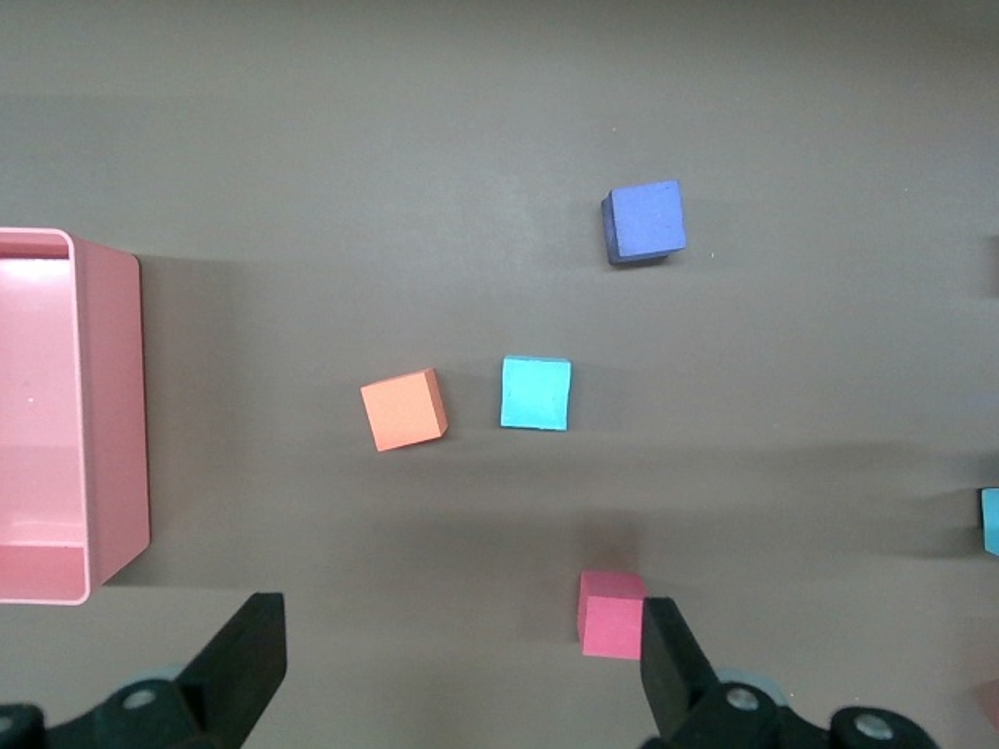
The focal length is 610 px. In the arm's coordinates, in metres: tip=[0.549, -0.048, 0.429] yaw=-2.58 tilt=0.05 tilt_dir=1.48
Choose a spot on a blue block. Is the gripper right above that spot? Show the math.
Blue block: pixel (536, 383)
Where the gripper would land: (506, 396)
Gap right in the picture ~ 0.026 m
Gap up in the picture ~ 0.012 m
Picture right, in the arm's axes = (cos(yaw), sin(yaw)) = (cos(-2.58), sin(-2.58)) = (-0.846, -0.533)
Picture up, in the arm's axes = (-sin(yaw), cos(yaw)) = (0.533, -0.846)
Move = gap right * picture right + gap up * picture up = 0.026 * (-0.846, -0.533) + 0.012 * (0.533, -0.846) = (-0.016, -0.024) m
New position = tip + move = (0.549, -0.048) + (-0.016, -0.024) = (0.533, -0.072) m
Length of the move = sqrt((-0.016)**2 + (-0.024)**2) = 0.029 m
Lined up (within 0.02 m)? 0.029 >= 0.02, so no
